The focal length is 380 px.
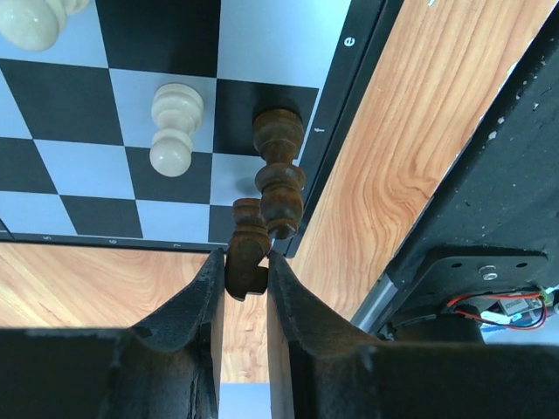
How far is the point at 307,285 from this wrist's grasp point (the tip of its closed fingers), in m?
0.132

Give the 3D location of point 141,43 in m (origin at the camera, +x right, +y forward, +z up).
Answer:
(-0.038, 0.102, 0.046)

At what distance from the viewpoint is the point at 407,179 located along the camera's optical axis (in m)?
0.182

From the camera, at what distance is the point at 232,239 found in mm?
141

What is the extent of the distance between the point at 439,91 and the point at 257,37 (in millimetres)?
75

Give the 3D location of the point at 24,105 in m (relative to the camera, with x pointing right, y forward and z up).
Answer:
(-0.082, 0.114, 0.033)

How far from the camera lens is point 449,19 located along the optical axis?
12.1cm

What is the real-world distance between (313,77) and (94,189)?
0.098m

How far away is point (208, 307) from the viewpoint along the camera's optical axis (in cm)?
8.8

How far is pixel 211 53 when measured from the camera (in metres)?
0.106

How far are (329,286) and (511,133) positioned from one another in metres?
0.155

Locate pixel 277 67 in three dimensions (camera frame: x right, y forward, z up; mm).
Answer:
(-1, 111, 41)

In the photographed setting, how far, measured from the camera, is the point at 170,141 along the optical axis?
10.2 cm

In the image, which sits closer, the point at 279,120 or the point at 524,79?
the point at 279,120

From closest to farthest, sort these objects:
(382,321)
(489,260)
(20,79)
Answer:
1. (20,79)
2. (489,260)
3. (382,321)

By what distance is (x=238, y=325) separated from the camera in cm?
33.3

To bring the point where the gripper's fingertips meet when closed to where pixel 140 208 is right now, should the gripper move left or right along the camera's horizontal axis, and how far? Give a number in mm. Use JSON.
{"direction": "left", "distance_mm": 49}

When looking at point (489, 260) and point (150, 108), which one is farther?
point (489, 260)

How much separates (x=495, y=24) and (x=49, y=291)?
0.298 metres

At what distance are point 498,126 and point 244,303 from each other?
0.208 metres

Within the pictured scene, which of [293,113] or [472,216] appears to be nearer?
[293,113]

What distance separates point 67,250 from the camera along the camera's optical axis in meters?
0.217

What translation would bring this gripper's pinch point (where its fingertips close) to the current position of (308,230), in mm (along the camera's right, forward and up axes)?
(29, 65, 7)

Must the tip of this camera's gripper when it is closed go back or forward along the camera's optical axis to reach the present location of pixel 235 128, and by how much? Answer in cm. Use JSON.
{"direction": "back", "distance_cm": 2.0}

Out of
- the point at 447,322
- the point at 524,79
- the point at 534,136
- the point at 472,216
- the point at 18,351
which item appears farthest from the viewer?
the point at 447,322

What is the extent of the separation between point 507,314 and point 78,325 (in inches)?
14.20

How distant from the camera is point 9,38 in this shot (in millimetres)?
71
